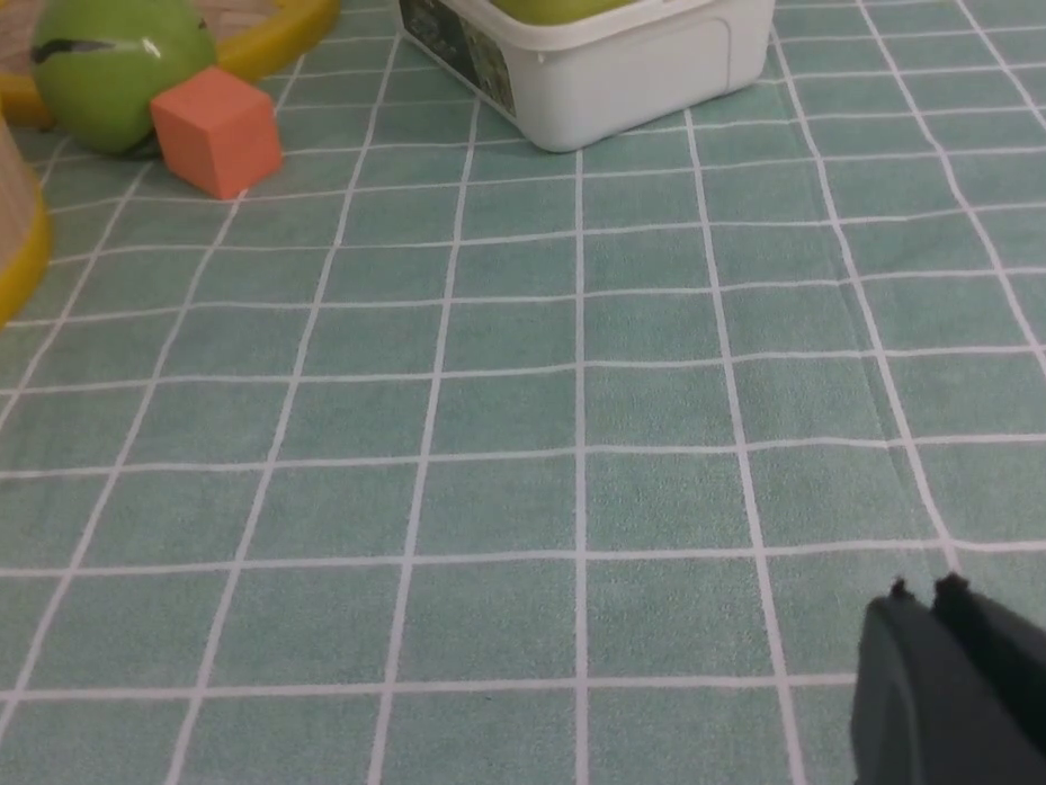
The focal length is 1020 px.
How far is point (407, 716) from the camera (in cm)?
24.6
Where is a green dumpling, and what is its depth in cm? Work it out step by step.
Position in the image: (119, 48)
Edge pixels: (34, 77), (190, 77)
Size in the image = 190 - 34 = 156 px
Actual size ≈ 6.4 cm
Distance = focal length * actual size / size in the image = 1020 * 6.4 / 156 = 41.8 cm
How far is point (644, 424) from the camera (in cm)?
31.2
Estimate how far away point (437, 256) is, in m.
0.39
